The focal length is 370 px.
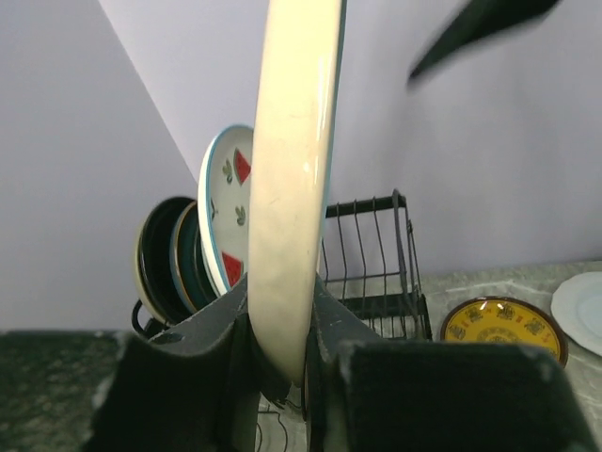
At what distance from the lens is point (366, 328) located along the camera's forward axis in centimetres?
8.2

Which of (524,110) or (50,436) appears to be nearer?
(50,436)

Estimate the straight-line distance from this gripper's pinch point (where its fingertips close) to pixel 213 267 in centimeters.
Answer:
13.1

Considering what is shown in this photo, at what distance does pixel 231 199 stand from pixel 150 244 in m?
0.093

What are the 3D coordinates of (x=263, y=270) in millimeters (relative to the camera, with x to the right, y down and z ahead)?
(-8, 9, 81)

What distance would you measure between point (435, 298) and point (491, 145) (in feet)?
0.826

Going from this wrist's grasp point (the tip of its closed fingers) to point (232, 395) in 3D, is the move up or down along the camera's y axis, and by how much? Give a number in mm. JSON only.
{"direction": "down", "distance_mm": 18}

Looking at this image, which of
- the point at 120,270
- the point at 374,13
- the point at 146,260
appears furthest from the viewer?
the point at 120,270

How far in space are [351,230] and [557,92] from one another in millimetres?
353

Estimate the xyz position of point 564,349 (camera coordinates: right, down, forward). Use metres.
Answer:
(0.335, 0.153, 0.460)

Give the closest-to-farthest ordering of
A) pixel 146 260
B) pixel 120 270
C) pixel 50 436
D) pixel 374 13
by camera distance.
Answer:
pixel 50 436
pixel 146 260
pixel 374 13
pixel 120 270

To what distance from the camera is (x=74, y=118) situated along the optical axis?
1.456 ft

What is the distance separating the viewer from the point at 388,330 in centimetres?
56.6

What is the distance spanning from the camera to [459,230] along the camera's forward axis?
613 millimetres

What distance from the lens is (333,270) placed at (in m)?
0.722

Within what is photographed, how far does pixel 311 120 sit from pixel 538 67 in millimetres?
512

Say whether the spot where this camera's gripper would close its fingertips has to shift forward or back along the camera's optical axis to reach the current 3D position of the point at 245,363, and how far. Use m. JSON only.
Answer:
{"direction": "back", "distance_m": 0.057}

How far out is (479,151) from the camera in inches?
20.78

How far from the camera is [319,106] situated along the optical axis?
7.2 centimetres

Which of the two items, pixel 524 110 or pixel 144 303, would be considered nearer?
pixel 144 303

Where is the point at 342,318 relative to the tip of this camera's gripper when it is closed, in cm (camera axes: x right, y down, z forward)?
(1.6, 0.4, -5.9)

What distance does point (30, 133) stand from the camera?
392mm

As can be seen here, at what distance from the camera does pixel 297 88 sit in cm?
7.3

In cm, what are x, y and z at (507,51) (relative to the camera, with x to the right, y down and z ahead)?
(25.5, -21.7, 44.7)

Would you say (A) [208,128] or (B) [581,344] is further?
(A) [208,128]

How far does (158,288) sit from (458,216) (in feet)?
1.549
